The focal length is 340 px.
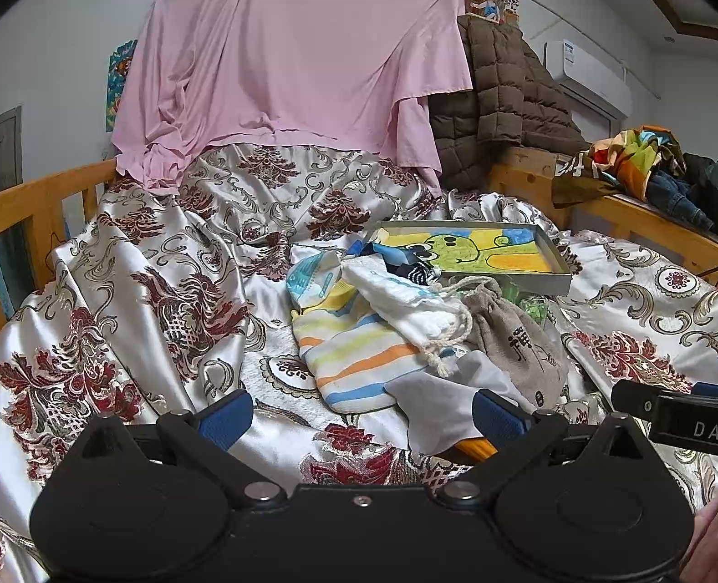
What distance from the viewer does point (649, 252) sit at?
0.415 m

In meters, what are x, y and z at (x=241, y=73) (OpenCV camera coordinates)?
(-0.411, -0.775, 0.973)

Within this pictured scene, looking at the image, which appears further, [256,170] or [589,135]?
[589,135]

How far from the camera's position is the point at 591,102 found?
1.436m

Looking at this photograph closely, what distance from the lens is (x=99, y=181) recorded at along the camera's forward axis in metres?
0.627

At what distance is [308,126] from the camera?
107.8 centimetres

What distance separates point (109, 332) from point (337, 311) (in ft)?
0.769

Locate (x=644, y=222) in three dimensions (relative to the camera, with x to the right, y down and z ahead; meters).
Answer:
(0.574, -0.151, 0.499)

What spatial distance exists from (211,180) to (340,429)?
70.9 cm

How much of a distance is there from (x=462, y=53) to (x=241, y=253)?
90.4 cm

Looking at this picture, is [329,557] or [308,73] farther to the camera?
[308,73]

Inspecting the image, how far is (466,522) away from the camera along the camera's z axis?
4.8 cm

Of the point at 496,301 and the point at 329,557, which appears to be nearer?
the point at 329,557

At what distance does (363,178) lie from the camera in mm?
837

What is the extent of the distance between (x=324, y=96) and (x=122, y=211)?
32.93 inches

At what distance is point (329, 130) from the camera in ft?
3.644

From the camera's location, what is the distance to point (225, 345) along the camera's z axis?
0.938 feet

